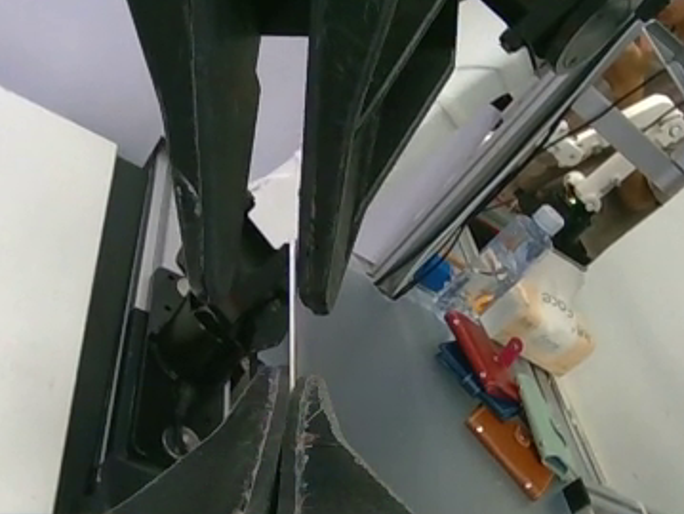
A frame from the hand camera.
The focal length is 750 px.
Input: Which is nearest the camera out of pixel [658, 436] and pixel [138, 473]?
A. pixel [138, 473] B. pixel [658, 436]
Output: A
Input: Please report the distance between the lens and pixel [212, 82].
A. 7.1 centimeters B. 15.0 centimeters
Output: B
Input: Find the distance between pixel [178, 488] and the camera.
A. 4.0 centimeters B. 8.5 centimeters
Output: B
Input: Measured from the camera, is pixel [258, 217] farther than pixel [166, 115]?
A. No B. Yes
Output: B
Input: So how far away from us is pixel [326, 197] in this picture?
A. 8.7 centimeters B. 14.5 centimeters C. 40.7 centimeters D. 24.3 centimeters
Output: B
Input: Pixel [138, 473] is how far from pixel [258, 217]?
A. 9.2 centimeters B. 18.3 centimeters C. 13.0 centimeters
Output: B
